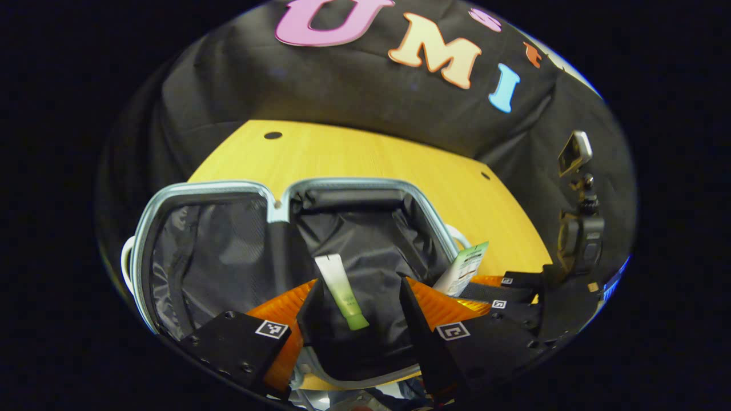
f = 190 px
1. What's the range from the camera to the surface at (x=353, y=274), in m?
Close to 0.228 m.
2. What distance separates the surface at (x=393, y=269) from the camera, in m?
Its depth is about 0.245 m.
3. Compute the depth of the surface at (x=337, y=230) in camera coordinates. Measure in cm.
Looks like 26.9 cm.
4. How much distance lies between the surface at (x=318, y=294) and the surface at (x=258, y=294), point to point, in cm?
Looks like 9.0 cm.
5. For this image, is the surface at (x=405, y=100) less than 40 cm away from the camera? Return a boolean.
False
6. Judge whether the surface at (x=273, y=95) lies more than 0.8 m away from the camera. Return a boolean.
False
